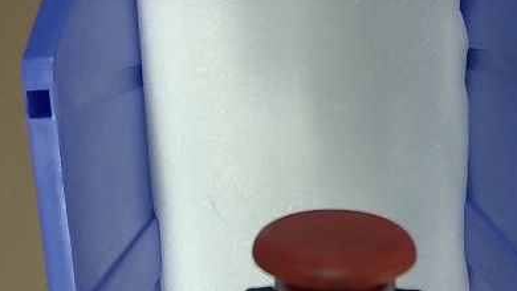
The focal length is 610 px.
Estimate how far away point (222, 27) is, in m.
0.323
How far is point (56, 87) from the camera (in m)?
0.223
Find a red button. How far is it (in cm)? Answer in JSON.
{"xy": [337, 255], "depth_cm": 14.2}
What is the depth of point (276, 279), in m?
0.148
